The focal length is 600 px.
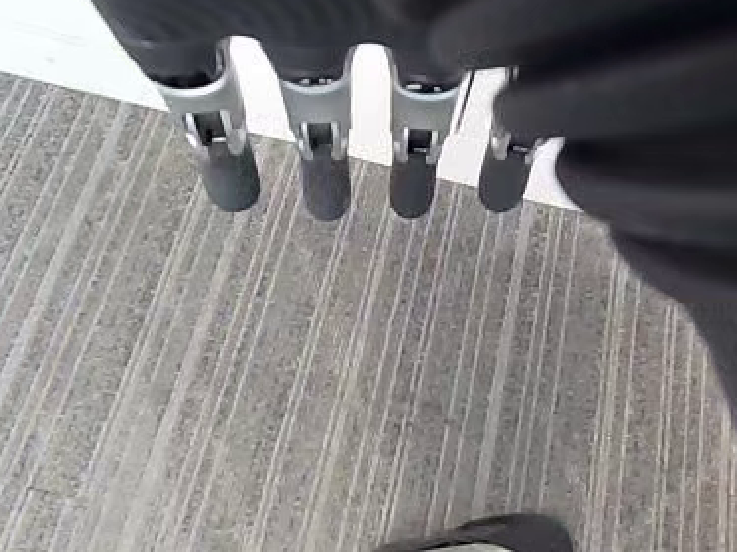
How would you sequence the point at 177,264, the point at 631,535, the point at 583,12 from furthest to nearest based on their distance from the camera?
the point at 177,264 > the point at 631,535 > the point at 583,12

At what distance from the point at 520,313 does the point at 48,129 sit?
20.43 inches

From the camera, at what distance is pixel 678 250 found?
0.224 feet

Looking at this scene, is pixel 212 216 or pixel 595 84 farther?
pixel 212 216

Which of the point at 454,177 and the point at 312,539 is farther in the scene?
the point at 454,177

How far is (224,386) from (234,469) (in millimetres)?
74

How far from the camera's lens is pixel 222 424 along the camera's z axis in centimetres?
59.2

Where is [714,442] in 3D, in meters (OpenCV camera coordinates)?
(0.331, 0.159, 0.561)

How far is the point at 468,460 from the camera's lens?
577mm

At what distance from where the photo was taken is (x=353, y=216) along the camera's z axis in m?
0.630

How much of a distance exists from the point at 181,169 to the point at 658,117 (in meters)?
0.637

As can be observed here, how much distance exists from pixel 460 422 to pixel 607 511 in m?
0.156

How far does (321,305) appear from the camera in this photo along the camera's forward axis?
0.612 metres

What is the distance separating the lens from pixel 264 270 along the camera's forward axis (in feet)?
2.038

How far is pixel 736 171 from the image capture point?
5.8 centimetres

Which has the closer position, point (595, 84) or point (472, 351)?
point (595, 84)

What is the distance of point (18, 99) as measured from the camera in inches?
26.45

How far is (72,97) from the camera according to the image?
0.672 m

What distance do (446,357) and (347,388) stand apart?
99 millimetres

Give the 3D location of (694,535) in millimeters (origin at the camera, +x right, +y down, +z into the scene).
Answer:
(301, 238, 551)

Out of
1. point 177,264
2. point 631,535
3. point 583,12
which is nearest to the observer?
point 583,12

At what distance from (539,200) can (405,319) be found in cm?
19.1

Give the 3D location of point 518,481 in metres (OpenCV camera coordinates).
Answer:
(0.141, 0.190, 0.570)
